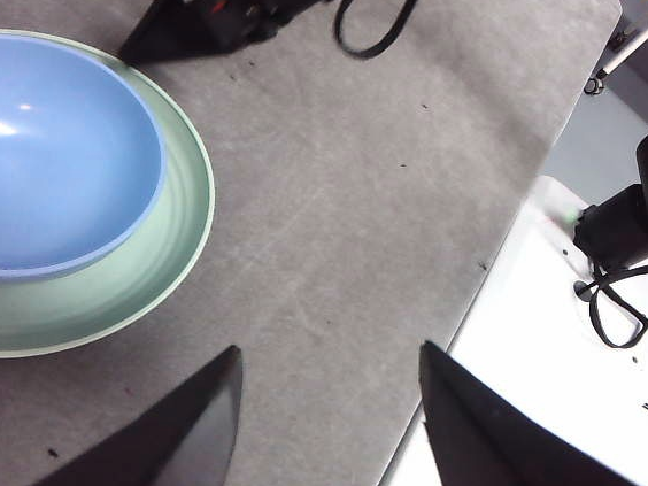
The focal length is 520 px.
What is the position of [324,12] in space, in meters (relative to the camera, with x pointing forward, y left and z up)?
(0.478, -0.001, 0.213)

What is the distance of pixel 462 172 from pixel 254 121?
192 millimetres

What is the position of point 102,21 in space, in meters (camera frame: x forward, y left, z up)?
(0.372, 0.157, 0.158)

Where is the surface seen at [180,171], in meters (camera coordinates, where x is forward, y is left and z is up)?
(0.333, 0.091, 0.045)

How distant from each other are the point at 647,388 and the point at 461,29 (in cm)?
39.5

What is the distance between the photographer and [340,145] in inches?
16.42

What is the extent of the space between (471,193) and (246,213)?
209mm

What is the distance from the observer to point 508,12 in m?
0.618

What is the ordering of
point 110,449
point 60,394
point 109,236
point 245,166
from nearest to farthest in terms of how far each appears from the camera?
1. point 110,449
2. point 60,394
3. point 109,236
4. point 245,166

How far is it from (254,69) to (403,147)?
0.139 metres

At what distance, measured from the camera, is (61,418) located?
0.868 feet

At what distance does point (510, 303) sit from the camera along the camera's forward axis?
1.368 ft

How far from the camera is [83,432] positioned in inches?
10.45

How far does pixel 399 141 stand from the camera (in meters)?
0.446

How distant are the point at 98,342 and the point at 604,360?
0.387 m

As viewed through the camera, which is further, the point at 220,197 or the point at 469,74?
the point at 469,74

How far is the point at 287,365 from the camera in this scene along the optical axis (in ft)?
1.058

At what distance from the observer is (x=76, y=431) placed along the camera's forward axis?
0.264m

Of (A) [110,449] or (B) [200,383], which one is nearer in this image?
(A) [110,449]

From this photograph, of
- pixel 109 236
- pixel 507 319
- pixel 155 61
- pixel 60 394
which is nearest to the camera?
pixel 60 394

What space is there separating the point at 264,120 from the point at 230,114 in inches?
1.05

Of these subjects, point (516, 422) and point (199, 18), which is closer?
point (516, 422)

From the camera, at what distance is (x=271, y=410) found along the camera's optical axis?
307 millimetres
